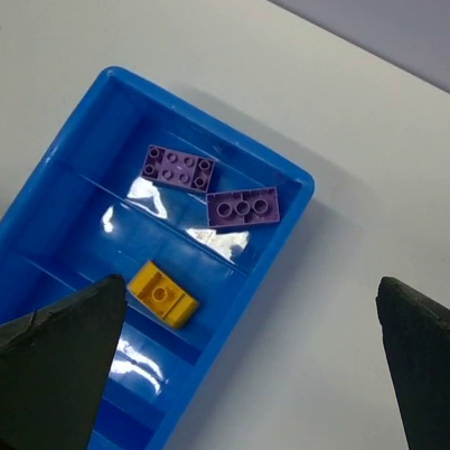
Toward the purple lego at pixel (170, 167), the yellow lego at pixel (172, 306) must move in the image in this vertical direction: up.
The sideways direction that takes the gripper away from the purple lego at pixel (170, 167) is right.
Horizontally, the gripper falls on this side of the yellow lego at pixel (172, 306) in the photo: right
